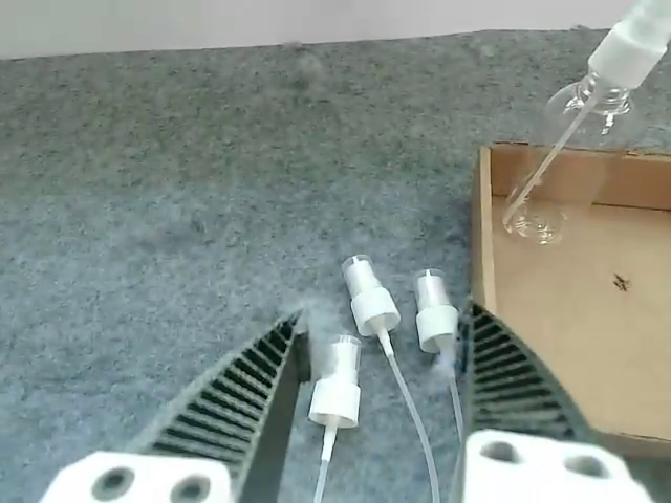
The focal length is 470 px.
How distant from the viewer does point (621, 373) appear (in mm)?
233

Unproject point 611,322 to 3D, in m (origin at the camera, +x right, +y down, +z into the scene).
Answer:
(0.145, 0.037, 0.249)

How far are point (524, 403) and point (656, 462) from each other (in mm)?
175

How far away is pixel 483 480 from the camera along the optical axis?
7.0 cm

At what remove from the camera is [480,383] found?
3.74 inches

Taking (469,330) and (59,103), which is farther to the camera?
(59,103)

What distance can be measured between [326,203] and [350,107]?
9.5 centimetres

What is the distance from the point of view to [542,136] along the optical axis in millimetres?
230

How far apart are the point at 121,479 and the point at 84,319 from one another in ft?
0.711

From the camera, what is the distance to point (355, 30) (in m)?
0.399

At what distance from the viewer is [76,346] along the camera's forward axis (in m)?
0.255

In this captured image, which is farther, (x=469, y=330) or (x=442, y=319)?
(x=442, y=319)

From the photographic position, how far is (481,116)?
344 millimetres

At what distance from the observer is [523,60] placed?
0.379 meters

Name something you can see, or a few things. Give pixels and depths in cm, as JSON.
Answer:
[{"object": "box", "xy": [571, 304], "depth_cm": 25.5}]

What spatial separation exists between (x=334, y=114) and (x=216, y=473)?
1.020ft

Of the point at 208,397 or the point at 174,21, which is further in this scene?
the point at 174,21

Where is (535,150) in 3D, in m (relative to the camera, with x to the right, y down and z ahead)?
(0.100, -0.050, 0.238)
